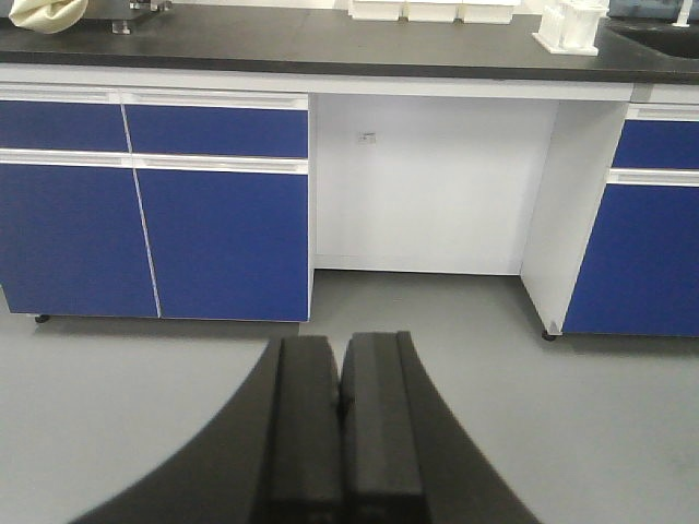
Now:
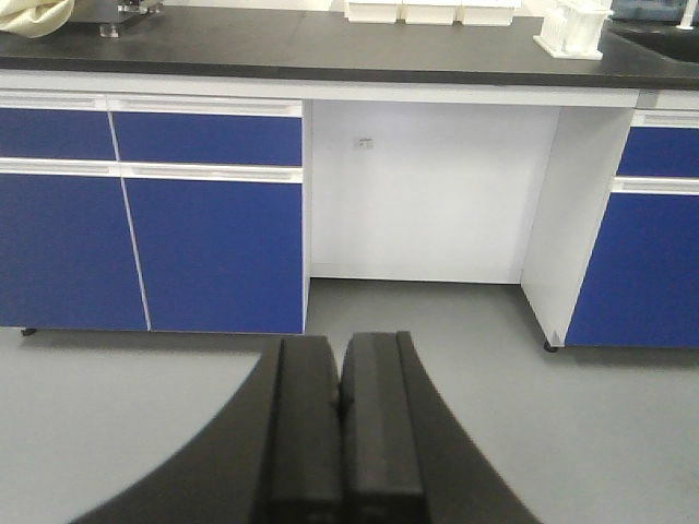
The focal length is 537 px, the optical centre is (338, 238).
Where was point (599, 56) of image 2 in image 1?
[595, 51]
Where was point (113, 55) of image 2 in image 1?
[124, 50]
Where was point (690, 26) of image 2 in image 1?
[687, 24]
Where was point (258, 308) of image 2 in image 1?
[264, 296]
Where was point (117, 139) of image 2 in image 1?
[129, 131]
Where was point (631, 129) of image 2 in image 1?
[626, 122]
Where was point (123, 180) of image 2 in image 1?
[135, 171]
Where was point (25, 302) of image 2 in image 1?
[39, 290]
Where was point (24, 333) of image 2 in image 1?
[38, 320]
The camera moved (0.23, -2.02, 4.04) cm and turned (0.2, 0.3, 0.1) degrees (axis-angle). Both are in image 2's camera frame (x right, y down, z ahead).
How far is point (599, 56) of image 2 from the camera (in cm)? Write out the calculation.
Match in image 1: (595, 51)
Lens distortion: small
Without the rotation = (595, 51) rotated by (-0.2, -0.3, -0.1) degrees = (591, 53)
Parallax in x = 591 - 599 = -8 px, too small to triangulate
Depth by eye ≈ 113.6 cm
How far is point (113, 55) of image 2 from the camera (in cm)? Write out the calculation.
Match in image 1: (124, 50)
Lens distortion: small
Without the rotation = (124, 50) rotated by (-0.2, -0.3, -0.1) degrees = (121, 52)
Parallax in x = 121 - 113 = 8 px, too small to triangulate
Depth by eye ≈ 105.4 cm
